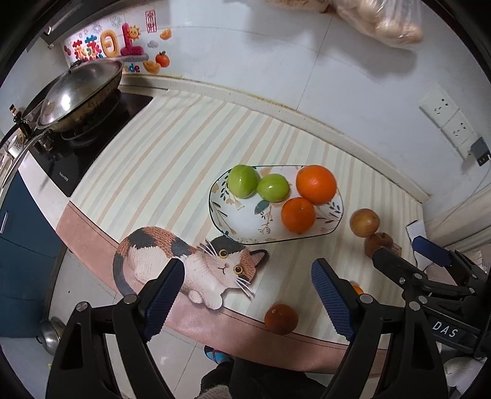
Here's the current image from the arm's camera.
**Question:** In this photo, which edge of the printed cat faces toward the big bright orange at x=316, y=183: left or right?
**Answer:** Right.

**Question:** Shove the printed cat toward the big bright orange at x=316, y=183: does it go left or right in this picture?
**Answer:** Right.

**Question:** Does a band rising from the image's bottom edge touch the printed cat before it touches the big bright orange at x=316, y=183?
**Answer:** Yes.

